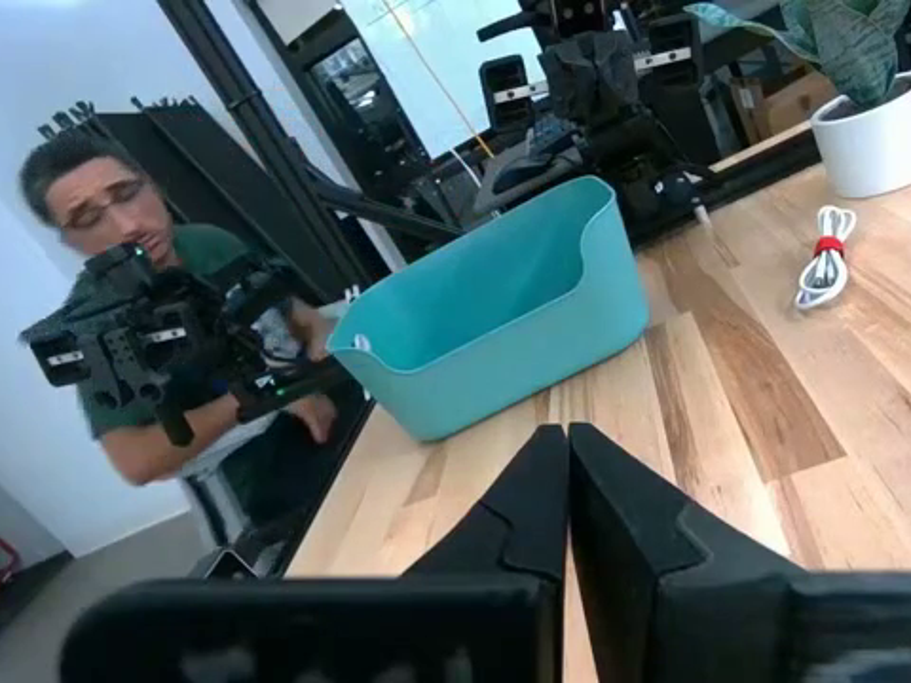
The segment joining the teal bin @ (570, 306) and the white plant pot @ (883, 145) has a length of 0.30 metres.
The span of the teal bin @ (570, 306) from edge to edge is 0.24 metres.
